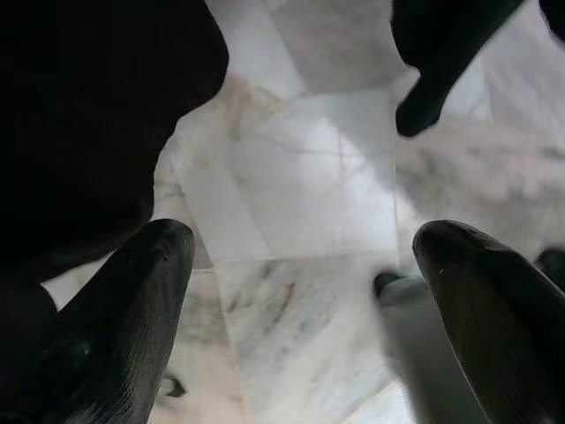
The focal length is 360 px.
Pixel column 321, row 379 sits 64.1 cm from the camera.
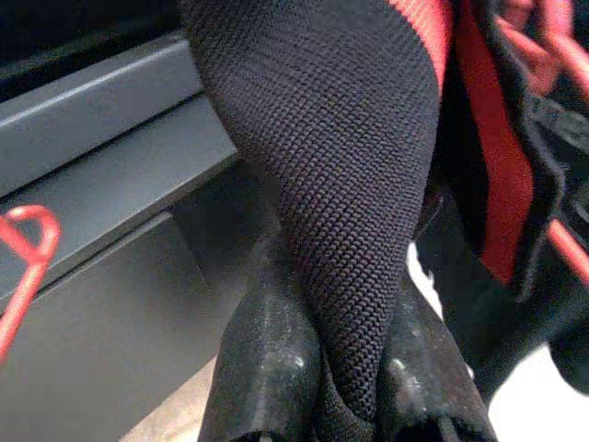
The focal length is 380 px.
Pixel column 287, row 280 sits 6.7 cm from the camera.
